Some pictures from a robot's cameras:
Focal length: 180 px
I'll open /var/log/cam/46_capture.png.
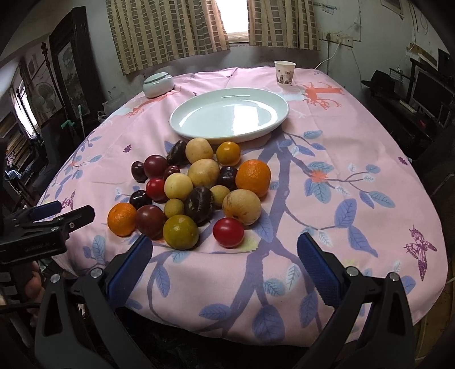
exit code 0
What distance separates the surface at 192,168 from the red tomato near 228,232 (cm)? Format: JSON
{"answer_cm": 10.7}
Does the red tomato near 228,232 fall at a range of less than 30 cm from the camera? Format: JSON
{"answer": true}
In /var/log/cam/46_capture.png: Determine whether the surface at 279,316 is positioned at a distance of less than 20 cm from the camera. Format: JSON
{"answer": true}
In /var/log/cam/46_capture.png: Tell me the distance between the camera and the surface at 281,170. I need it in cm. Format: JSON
{"answer_cm": 24.2}
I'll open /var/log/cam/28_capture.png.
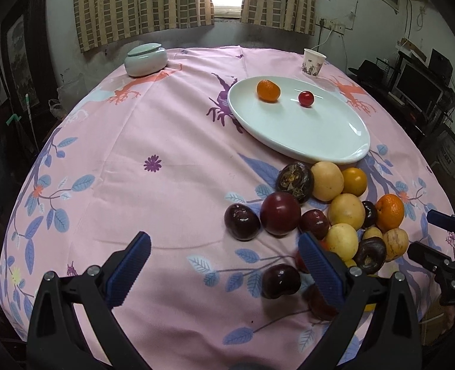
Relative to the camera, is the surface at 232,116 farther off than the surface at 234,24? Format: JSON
{"answer": false}
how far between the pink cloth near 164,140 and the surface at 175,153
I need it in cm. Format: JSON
{"answer_cm": 3.5}
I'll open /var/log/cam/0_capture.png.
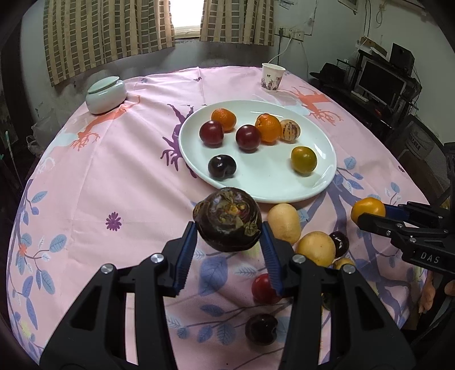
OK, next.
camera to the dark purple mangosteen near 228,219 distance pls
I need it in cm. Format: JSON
{"answer_cm": 10.3}
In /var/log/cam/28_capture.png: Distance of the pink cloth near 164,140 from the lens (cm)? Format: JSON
{"answer_cm": 24.7}
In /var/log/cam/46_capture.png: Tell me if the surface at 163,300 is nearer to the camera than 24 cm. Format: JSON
{"answer": true}
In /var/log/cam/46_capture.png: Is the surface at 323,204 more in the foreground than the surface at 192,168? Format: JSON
{"answer": true}
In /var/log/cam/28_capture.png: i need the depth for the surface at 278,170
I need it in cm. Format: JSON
{"answer_cm": 22.0}
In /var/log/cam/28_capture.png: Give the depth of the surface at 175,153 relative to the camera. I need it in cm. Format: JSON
{"answer_cm": 23.1}
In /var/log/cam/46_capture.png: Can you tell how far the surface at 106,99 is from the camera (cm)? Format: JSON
{"answer_cm": 135.3}
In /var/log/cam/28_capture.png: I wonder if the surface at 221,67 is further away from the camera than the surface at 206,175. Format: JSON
{"answer": true}
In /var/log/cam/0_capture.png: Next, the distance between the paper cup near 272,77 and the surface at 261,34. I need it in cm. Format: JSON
{"answer_cm": 67.9}
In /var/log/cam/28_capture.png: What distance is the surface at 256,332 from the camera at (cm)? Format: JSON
{"answer_cm": 11.2}
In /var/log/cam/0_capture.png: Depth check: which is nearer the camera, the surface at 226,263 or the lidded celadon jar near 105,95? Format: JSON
{"answer": "surface at 226,263"}
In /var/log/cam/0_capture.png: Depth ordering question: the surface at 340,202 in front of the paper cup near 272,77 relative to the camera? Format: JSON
{"answer": true}
